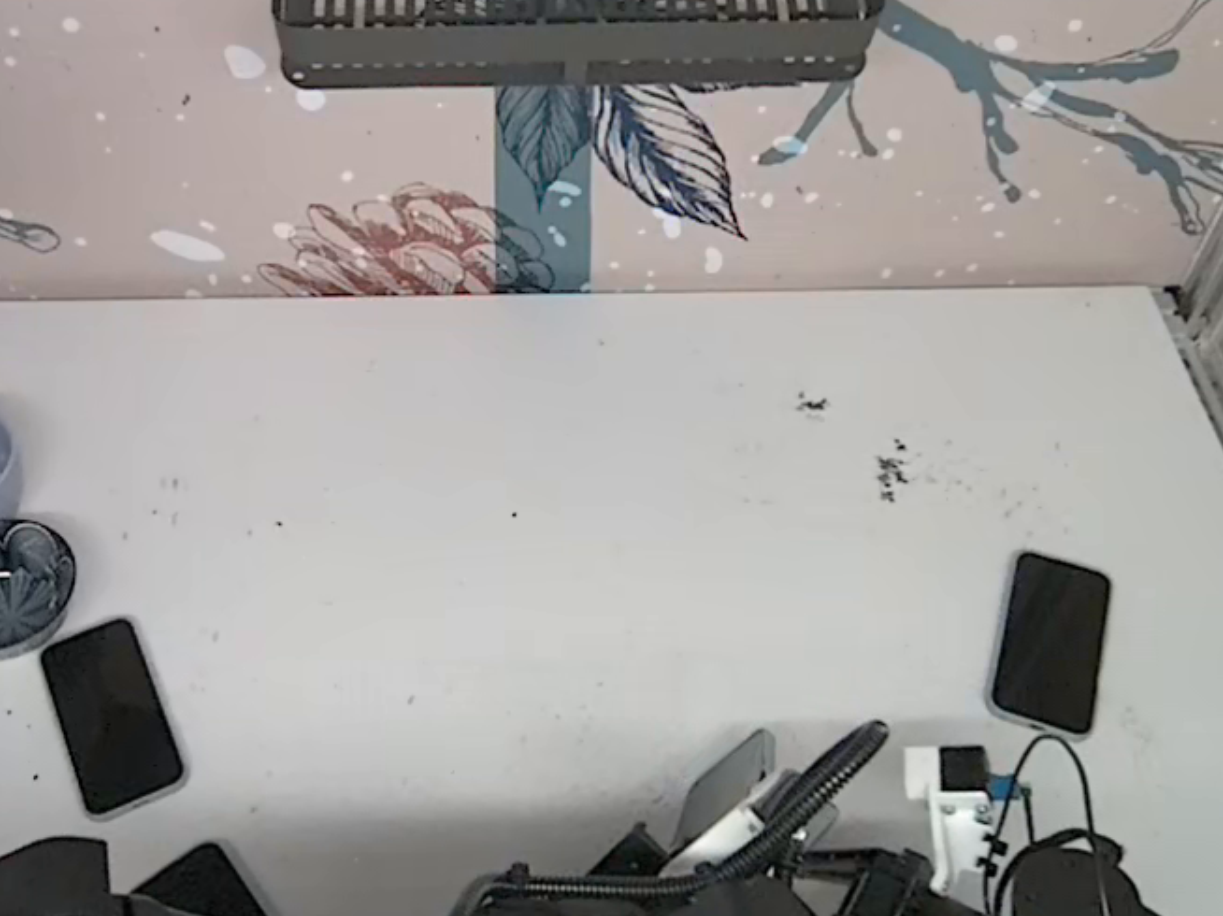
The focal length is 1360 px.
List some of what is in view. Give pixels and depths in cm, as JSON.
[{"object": "black phone", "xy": [124, 748], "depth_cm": 95.8}, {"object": "black phone right side", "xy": [1072, 601], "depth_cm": 105.2}]
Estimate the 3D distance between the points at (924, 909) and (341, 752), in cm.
41.0
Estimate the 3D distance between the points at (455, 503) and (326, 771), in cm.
25.1
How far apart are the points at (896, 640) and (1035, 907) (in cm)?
37.8
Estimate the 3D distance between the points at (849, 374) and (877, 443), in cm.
9.3
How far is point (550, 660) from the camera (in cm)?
101.0
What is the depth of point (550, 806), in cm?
92.8
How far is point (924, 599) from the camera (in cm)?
104.6
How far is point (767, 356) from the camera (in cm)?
122.5
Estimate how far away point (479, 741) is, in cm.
96.7
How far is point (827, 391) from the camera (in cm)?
119.4
